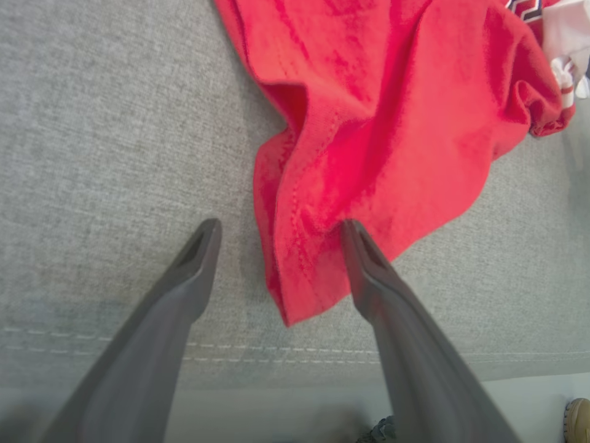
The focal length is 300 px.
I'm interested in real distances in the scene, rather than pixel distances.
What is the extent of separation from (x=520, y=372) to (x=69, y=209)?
0.279 metres

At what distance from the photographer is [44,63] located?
0.076 metres

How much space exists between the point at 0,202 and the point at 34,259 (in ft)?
0.059

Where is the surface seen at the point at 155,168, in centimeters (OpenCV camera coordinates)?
(-4.4, -1.7, 9.2)

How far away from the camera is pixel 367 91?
114 millimetres

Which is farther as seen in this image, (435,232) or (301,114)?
(435,232)

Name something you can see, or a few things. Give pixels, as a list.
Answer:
- tan shoe [582,419]

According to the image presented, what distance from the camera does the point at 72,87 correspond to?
3.12 inches

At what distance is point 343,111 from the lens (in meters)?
0.102

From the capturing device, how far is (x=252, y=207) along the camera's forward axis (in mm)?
109

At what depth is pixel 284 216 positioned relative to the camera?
0.104 meters

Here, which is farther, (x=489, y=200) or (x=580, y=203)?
(x=580, y=203)

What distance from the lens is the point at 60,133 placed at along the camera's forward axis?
0.257 feet

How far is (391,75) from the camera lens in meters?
0.129

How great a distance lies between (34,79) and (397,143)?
122 mm

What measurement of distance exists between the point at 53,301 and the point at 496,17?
0.762 feet

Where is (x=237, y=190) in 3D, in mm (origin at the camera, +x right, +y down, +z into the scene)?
(-20, -11, 106)

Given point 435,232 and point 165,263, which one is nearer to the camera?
point 165,263
